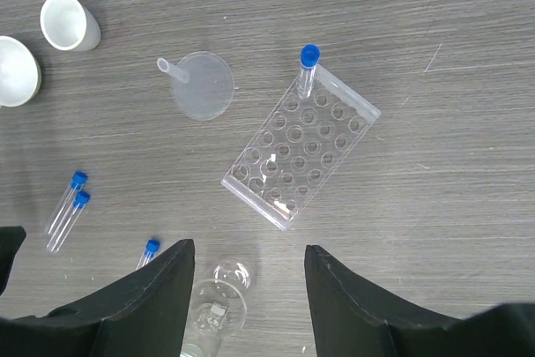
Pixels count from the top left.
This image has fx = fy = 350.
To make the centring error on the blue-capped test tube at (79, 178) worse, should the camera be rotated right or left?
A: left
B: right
B
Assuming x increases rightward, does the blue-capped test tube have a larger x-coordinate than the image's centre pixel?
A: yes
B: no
B
